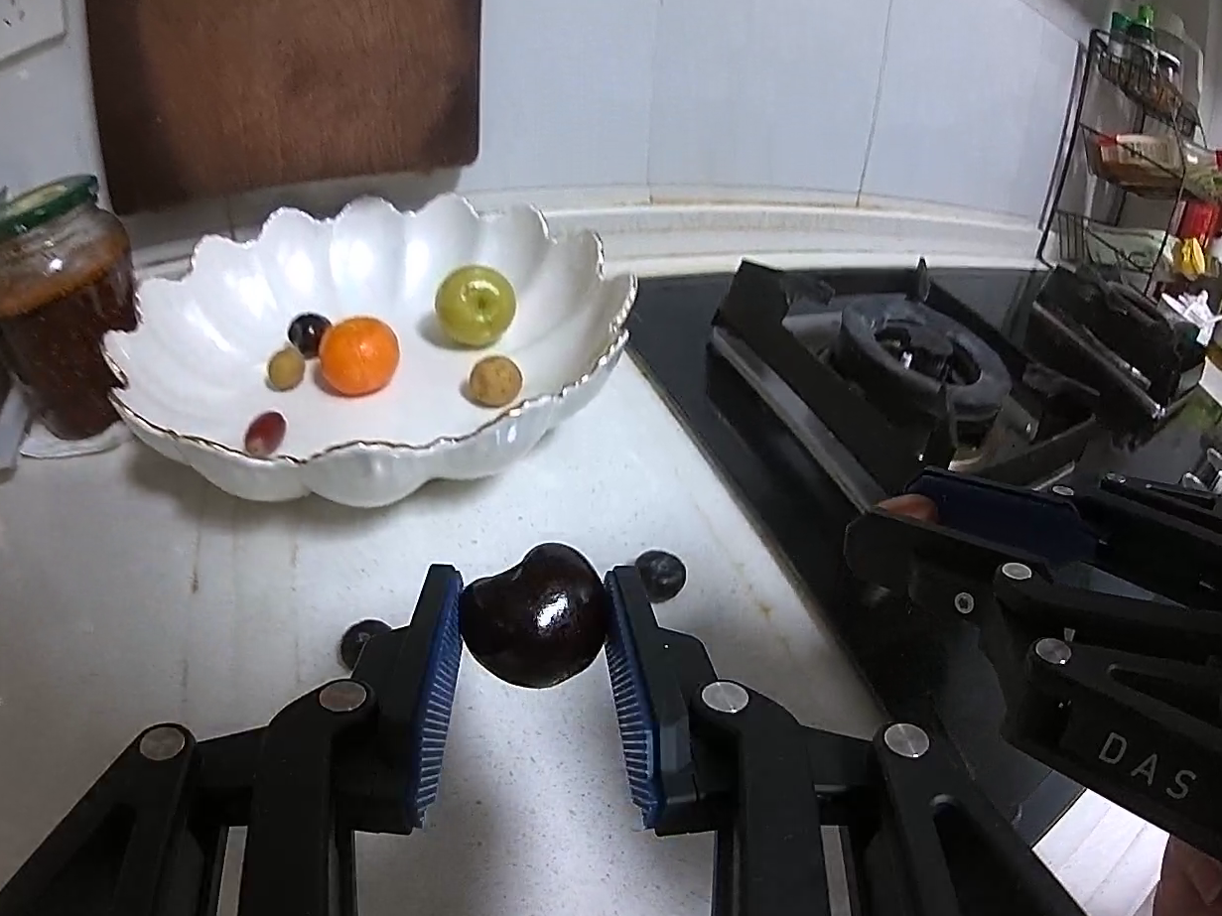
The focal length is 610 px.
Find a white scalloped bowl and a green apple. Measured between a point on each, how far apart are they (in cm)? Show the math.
White scalloped bowl: at (200, 346), depth ≈ 32.9 cm
Green apple: at (475, 301), depth ≈ 34.4 cm
Difference in the image plane ≈ 17.0 cm
Depth difference = 34.4 − 32.9 = 1.5 cm
Distance = √(difference in the image plane² + depth difference²) = √(17.0² + 1.5²) = 17.1 cm
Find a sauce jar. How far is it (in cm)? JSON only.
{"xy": [56, 279], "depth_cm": 24.5}
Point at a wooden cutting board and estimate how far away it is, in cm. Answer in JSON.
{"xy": [221, 55], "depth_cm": 30.1}
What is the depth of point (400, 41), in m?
0.331
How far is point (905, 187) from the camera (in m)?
0.547
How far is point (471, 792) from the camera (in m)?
0.177
